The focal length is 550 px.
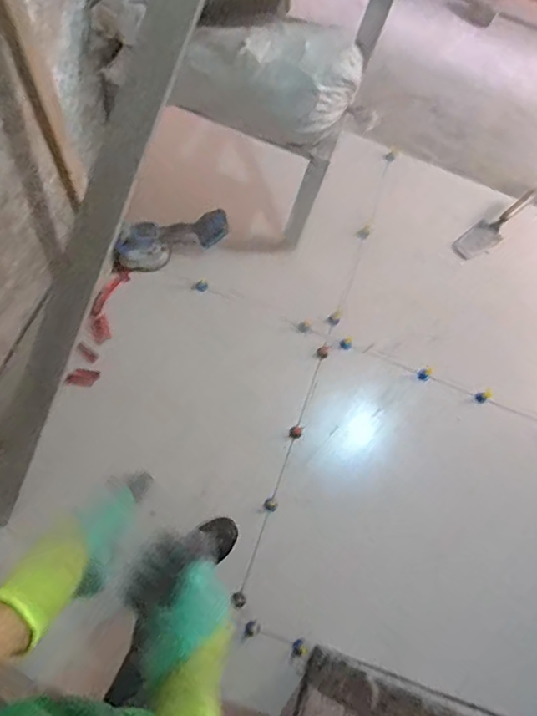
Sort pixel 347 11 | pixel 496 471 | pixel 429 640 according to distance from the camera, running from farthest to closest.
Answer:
pixel 347 11 → pixel 496 471 → pixel 429 640

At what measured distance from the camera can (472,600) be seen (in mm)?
1371

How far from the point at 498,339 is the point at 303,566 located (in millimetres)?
872

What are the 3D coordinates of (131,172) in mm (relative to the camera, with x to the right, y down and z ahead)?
(-233, -314, 921)

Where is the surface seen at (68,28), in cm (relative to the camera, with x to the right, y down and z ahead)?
(-39.7, -65.1, 107.3)

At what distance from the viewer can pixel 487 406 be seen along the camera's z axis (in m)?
1.516

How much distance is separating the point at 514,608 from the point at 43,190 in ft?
4.892

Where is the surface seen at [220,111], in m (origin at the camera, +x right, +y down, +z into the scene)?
(-0.106, -0.537, 1.189)

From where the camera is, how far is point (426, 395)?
1508mm

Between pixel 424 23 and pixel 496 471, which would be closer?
pixel 496 471

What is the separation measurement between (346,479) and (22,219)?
0.981 m

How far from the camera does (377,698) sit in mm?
872

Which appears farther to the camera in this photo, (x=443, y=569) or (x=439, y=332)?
(x=439, y=332)

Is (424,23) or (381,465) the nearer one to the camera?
(381,465)

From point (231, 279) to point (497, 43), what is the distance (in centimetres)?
144.0

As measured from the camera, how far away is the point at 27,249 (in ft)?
4.070

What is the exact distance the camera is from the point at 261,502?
1.346 m

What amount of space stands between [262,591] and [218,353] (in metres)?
0.620

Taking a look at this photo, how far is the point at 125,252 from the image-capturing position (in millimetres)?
1435

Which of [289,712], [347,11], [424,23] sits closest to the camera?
[289,712]

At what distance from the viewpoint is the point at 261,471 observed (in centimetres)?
139.4

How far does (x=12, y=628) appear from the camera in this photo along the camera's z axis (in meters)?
0.408

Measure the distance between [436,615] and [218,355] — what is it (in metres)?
0.863
